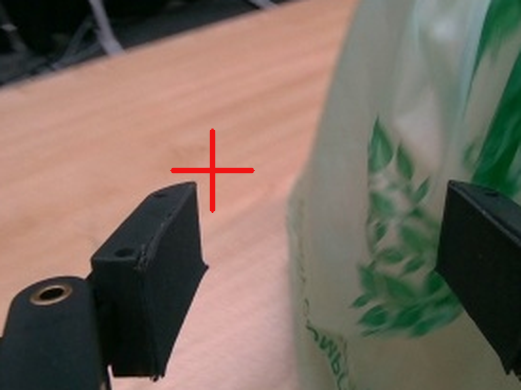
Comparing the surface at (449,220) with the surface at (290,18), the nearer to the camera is the surface at (449,220).
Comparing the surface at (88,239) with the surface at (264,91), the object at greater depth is the surface at (264,91).
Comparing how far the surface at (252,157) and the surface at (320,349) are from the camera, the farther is the surface at (252,157).
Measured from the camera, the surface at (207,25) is 196.9 cm away.
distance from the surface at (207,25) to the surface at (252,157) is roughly 186.5 cm
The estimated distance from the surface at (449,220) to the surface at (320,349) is 9.9 cm.
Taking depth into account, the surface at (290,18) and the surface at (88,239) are 32.4 cm apart.
